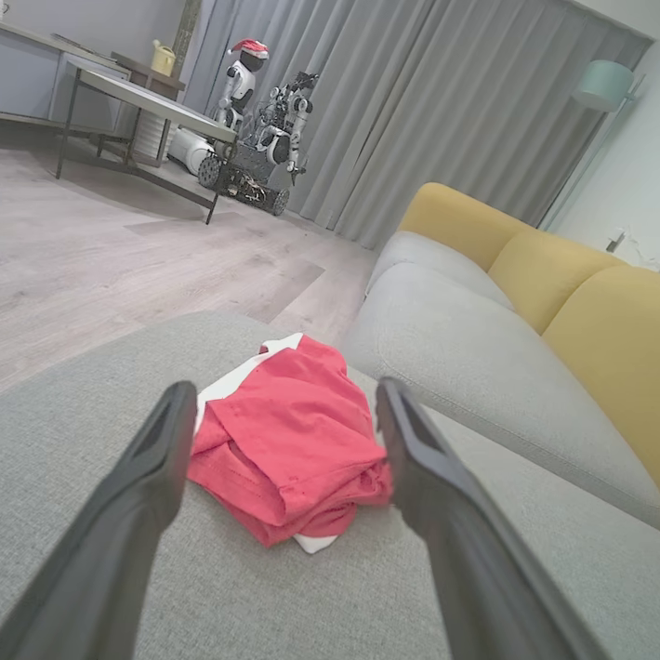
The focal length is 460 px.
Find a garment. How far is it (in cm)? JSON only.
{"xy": [288, 456], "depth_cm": 29.3}
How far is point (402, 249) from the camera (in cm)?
205.7
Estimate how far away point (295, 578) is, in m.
0.262
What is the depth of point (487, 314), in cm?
124.8
